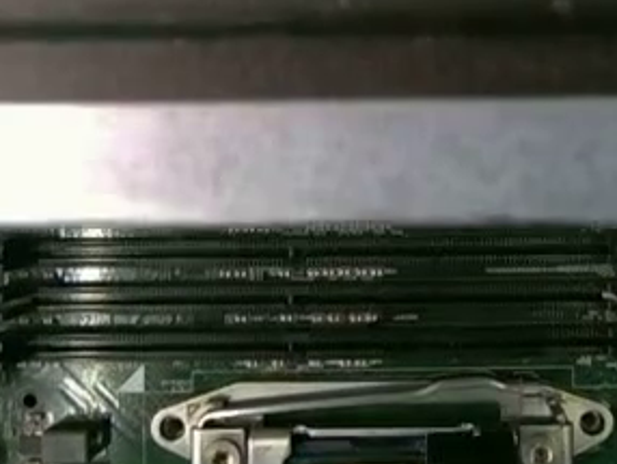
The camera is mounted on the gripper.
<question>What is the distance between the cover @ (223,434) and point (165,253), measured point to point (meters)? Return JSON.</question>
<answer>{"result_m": 0.042}</answer>
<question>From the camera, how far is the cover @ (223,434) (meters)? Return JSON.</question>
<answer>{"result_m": 0.196}</answer>
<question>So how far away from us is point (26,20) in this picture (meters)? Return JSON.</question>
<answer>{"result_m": 0.045}</answer>
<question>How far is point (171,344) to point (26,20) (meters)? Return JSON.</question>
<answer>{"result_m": 0.159}</answer>
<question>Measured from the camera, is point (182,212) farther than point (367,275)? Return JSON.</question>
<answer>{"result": false}</answer>
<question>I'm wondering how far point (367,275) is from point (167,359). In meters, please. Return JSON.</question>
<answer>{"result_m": 0.048}</answer>
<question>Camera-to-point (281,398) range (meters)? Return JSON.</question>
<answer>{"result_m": 0.197}</answer>
